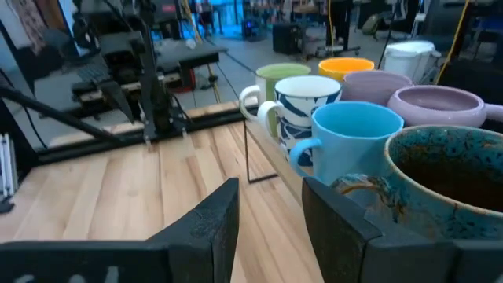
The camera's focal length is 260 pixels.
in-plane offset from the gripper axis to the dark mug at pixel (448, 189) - 6.2 inches right; 2.2 inches down.
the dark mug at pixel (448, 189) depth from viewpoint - 8.5 inches.
